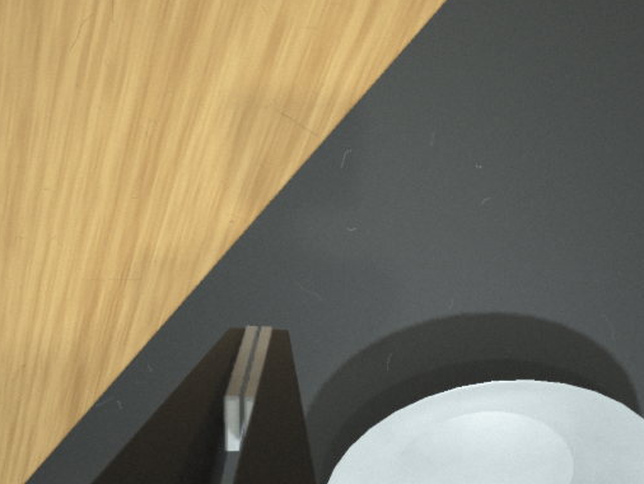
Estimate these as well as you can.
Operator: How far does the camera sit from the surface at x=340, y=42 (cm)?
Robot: 16.6 centimeters from the camera.
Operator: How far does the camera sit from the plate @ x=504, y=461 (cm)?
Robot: 25.5 centimeters from the camera.
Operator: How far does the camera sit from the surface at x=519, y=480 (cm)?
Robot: 26.1 centimeters from the camera.
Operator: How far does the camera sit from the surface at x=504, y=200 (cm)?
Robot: 19.4 centimeters from the camera.
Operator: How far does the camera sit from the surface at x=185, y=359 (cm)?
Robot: 22.8 centimeters from the camera.
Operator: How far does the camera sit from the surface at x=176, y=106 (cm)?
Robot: 17.6 centimeters from the camera.
